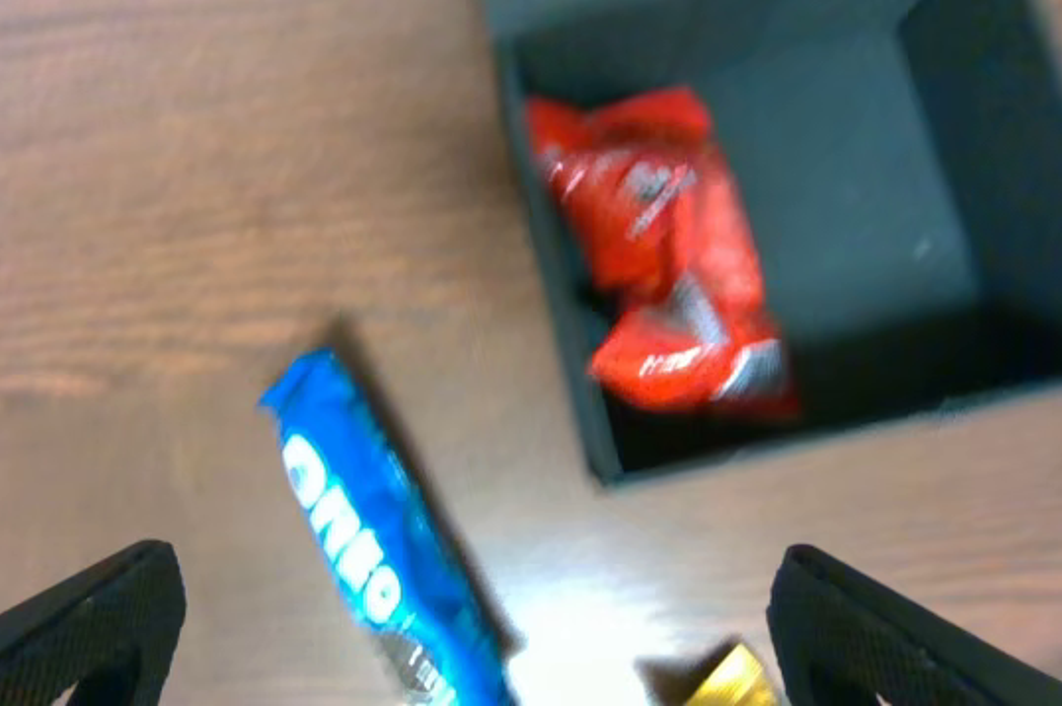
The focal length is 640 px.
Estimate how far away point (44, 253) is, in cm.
34.7
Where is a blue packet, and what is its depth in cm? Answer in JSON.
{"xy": [397, 574], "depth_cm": 26.9}
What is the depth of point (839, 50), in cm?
31.2
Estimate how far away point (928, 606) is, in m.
0.286
